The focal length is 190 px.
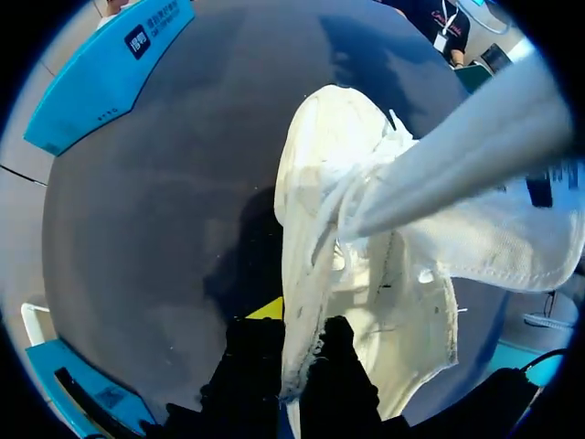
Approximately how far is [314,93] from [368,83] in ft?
0.282

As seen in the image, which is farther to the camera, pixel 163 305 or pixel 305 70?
pixel 305 70

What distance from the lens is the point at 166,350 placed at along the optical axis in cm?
13.8

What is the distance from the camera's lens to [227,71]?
7.08 inches

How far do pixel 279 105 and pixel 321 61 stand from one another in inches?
4.26

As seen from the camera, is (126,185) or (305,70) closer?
(126,185)

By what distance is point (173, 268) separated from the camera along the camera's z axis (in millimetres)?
150

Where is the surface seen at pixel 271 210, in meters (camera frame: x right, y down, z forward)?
(-0.016, -0.011, 0.161)

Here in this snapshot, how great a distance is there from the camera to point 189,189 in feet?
0.524

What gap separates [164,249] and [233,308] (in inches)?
3.31

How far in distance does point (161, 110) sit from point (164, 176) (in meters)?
0.101

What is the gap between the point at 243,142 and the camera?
16.8 centimetres

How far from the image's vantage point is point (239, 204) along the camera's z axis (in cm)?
16.0

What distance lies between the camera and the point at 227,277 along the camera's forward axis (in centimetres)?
15.3

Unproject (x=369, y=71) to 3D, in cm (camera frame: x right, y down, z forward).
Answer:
(11.1, -21.3, 19.2)

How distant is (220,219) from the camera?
15.8cm

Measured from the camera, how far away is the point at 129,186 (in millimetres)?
157

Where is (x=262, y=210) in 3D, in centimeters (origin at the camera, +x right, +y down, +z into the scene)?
(-2.4, -1.1, 16.1)

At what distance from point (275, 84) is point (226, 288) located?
0.717 ft

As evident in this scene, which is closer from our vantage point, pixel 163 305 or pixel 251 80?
pixel 163 305

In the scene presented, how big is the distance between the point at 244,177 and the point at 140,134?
16.0 centimetres
